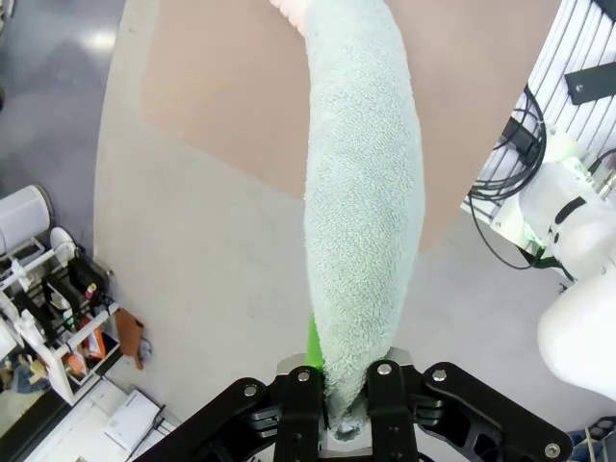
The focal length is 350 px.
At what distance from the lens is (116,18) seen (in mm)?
1426

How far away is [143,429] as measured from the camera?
8.564 ft

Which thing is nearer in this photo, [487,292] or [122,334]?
[487,292]

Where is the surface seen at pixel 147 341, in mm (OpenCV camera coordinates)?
(-1236, 829, 2445)

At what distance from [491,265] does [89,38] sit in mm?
2400

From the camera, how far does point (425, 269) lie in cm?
136.1

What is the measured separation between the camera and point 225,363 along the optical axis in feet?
7.225

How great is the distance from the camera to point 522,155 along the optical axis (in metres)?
0.526

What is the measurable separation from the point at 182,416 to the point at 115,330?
1.065 m

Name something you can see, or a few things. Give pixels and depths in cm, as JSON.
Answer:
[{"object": "pale mint-green towel", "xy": [364, 222], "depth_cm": 12.7}]

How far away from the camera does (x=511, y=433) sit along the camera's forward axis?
2.74 inches

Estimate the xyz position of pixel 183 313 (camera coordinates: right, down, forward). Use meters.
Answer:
(-0.794, 0.506, 2.123)

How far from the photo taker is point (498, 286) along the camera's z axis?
128.1cm

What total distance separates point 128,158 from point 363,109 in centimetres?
195.6

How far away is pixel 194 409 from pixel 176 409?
285mm

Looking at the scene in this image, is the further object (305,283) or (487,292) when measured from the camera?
(305,283)

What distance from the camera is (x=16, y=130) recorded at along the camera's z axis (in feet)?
6.828

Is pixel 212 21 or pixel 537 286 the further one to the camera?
pixel 537 286
